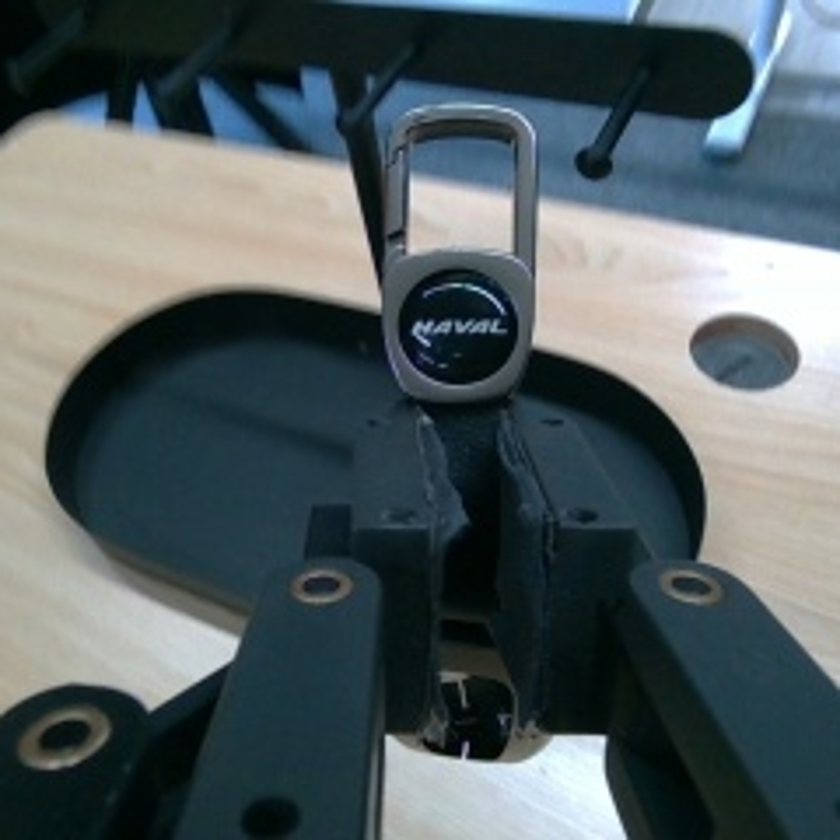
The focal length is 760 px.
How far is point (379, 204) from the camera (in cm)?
28.9
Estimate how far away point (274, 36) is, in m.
0.237
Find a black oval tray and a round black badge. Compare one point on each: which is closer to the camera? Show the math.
Black oval tray: at (211, 411), depth ≈ 38.8 cm
Round black badge: at (460, 323), depth ≈ 10.7 cm
Comparison: 10.7 < 38.8
Closer: round black badge
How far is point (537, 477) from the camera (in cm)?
8.7
